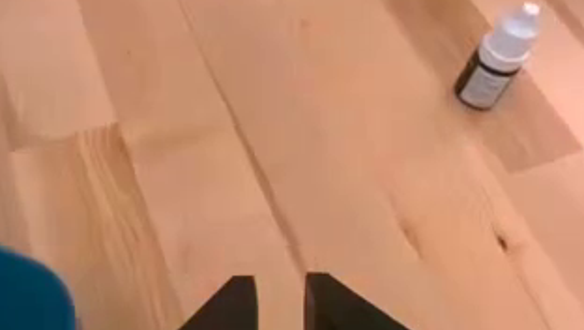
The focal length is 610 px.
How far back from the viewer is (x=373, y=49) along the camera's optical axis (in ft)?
0.92

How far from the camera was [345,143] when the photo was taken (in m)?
0.25

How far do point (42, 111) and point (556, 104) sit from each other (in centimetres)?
21.8

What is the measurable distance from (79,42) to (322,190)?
0.410 feet

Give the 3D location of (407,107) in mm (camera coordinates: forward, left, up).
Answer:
(264, -48, 24)

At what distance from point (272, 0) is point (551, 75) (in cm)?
12.9

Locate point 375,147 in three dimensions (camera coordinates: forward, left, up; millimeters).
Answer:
(251, -33, 7)

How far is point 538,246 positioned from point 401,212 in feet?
0.17

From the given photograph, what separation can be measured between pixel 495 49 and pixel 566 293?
0.09 m

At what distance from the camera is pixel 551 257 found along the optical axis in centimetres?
23.4

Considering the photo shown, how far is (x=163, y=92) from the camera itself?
9.92 inches

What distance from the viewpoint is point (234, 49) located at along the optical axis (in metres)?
0.27

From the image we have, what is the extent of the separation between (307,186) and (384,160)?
0.03m

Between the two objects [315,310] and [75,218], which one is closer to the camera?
[315,310]

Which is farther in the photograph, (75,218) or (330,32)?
(330,32)

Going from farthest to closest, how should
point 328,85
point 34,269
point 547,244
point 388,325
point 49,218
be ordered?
point 328,85, point 547,244, point 49,218, point 34,269, point 388,325

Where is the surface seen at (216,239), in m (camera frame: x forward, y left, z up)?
(0.219, 0.028, -0.027)

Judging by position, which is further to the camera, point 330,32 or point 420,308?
point 330,32

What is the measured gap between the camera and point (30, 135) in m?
0.23

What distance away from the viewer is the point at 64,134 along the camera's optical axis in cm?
23.5

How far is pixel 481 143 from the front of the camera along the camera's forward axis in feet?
0.85

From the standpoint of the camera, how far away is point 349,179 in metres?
0.24

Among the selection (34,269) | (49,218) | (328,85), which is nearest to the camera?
(34,269)
